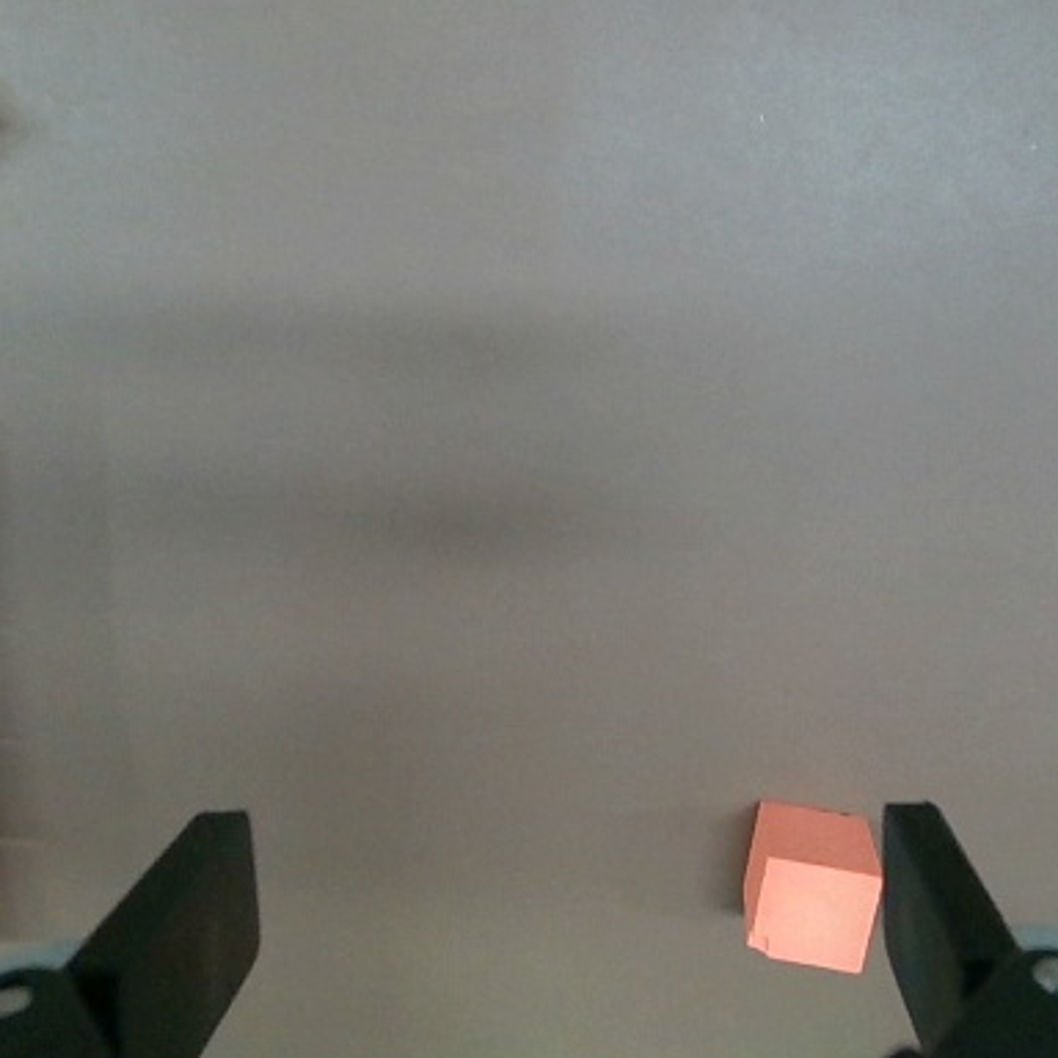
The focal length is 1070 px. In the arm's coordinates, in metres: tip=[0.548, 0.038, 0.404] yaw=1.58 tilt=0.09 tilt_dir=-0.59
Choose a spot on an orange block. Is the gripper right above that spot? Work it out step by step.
Orange block: pixel (811, 894)
Where the gripper would land: (653, 398)
Offset right in the picture: about 0.082 m
Offset up in the picture: about -0.254 m
Picture right, in the arm's axes = (cos(yaw), sin(yaw)) = (cos(1.58), sin(1.58)) = (-0.009, 1.000)
Picture up, in the arm's axes = (-sin(yaw), cos(yaw)) = (-1.000, -0.009)
Move = offset right * picture right + offset up * picture up = 0.082 * (-0.009, 1.000) + (-0.254) * (-1.000, -0.009) = (0.253, 0.084) m
Goal = tip + move = (0.548, 0.038) + (0.253, 0.084) = (0.801, 0.122) m
Length of the move = sqrt(0.253^2 + 0.084^2) = 0.267 m
Lined up (within 0.02 m)? 0.267 >= 0.02, so no
